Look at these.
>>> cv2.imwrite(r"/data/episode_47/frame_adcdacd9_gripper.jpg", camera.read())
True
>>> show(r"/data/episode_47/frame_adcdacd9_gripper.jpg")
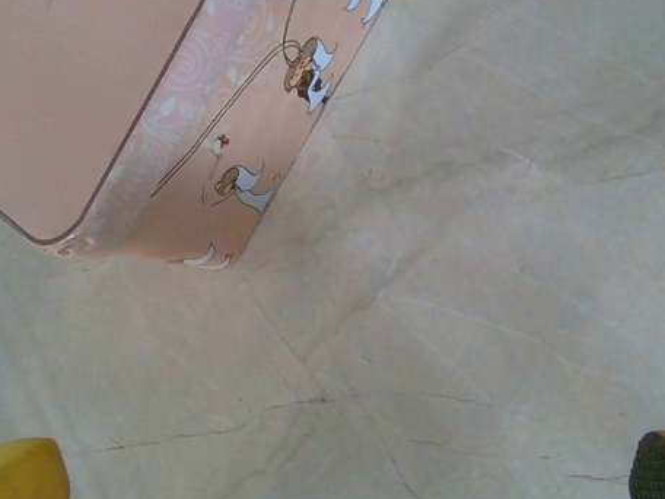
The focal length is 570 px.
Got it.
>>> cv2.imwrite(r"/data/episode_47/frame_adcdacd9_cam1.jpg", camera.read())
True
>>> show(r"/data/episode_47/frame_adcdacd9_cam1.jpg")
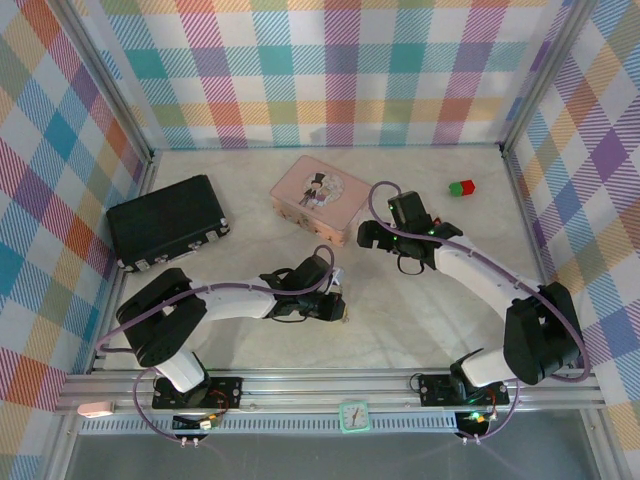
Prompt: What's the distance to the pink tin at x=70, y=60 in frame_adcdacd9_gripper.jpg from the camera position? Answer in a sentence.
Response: The camera sees the pink tin at x=70, y=60 in frame_adcdacd9_gripper.jpg at a depth of 165 millimeters.

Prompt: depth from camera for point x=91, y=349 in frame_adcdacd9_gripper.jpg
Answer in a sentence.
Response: Point x=91, y=349 in frame_adcdacd9_gripper.jpg is at a depth of 257 millimeters.

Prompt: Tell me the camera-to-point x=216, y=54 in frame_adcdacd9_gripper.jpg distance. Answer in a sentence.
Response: Point x=216, y=54 in frame_adcdacd9_gripper.jpg appears at a camera distance of 160 millimeters.

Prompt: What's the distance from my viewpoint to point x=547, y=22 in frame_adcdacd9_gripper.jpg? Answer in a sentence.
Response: Looking through the camera, point x=547, y=22 in frame_adcdacd9_gripper.jpg is about 203 millimeters away.

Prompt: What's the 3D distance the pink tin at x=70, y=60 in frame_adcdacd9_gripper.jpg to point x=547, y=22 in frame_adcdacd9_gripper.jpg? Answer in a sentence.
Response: The distance separating the pink tin at x=70, y=60 in frame_adcdacd9_gripper.jpg and point x=547, y=22 in frame_adcdacd9_gripper.jpg is roughly 159 millimeters.

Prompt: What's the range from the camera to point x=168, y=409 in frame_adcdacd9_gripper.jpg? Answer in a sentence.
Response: The z-distance from the camera to point x=168, y=409 in frame_adcdacd9_gripper.jpg is 240 millimeters.

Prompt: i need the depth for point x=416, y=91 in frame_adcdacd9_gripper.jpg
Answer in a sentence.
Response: The camera sees point x=416, y=91 in frame_adcdacd9_gripper.jpg at a depth of 217 millimeters.

